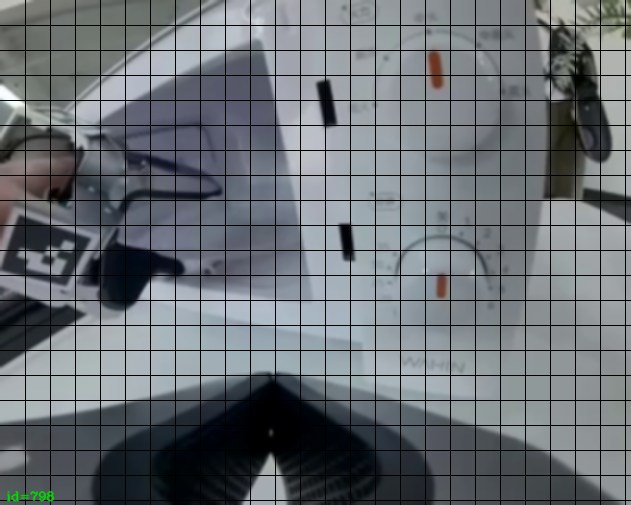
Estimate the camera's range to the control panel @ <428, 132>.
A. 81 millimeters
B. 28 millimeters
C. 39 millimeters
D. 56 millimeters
A

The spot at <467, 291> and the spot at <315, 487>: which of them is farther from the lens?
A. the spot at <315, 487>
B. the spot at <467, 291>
B

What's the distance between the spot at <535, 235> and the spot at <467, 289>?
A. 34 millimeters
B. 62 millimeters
A

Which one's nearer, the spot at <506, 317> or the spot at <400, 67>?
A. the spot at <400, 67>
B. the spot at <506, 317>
A

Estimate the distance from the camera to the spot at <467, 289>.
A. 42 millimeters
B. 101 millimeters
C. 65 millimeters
B

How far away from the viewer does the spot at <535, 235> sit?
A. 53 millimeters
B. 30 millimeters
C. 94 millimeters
C

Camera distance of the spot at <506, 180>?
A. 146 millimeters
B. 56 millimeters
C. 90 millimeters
C

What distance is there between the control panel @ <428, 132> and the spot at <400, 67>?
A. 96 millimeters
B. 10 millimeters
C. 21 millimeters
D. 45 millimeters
C

